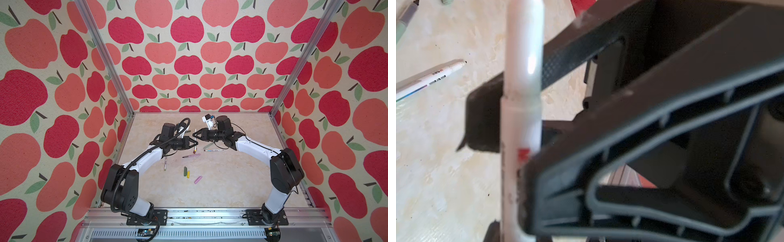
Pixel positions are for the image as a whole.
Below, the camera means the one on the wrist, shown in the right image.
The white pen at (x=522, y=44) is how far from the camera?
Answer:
about 5.4 centimeters
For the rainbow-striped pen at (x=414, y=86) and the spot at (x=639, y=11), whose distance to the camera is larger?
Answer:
the rainbow-striped pen at (x=414, y=86)
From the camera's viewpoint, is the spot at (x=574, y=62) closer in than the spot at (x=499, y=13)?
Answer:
yes
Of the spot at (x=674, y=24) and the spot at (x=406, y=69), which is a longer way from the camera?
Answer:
the spot at (x=406, y=69)
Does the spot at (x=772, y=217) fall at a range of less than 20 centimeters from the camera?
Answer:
yes
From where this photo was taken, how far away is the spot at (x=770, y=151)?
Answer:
about 9.1 centimeters
